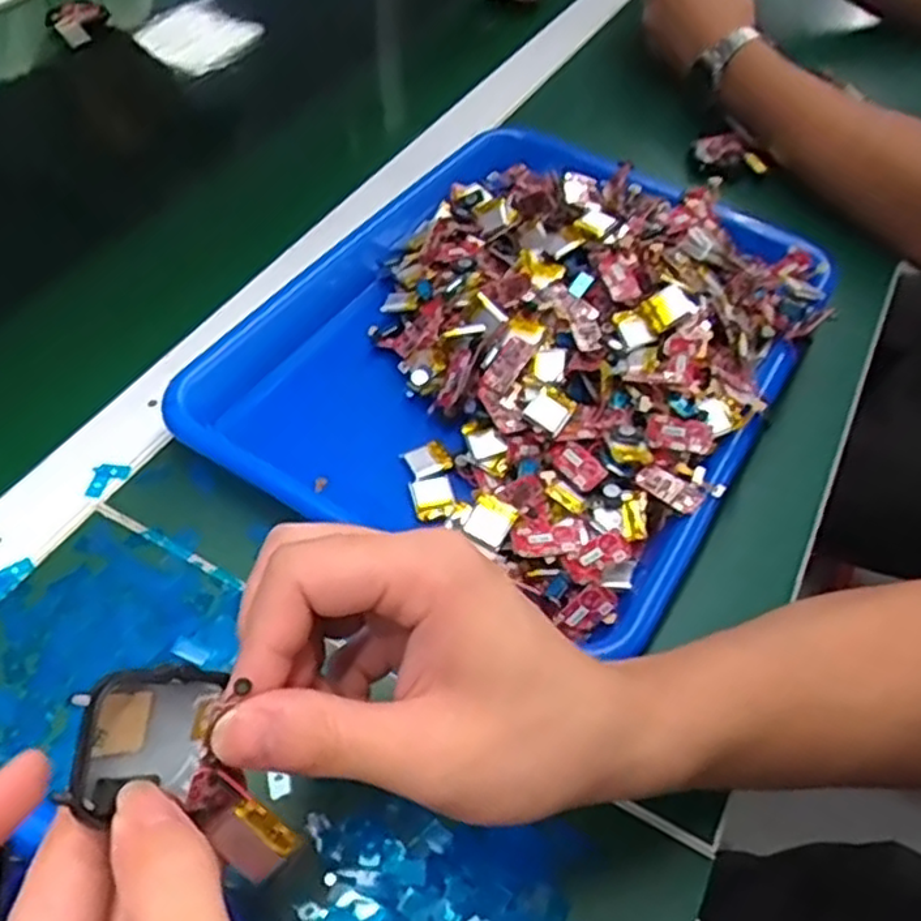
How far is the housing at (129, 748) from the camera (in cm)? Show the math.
Endpoints: (154, 666), (105, 826)
Real size: about 4.3 cm
Apparent size = sqrt((154 - 105)^2 + (826 - 666)^2) = 167 px
Focal length: about 800 px
Depth = focal length * real size / apparent size = 800 * 4.3 / 167 = 20.6 cm
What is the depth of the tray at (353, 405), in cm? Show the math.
Endpoints: (168, 384), (659, 627)
Real size: about 29.7 cm
Apparent size = sqrt((659 - 168)^2 + (627 - 384)^2) = 548 px
Depth = focal length * real size / apparent size = 800 * 29.7 / 548 = 43.4 cm
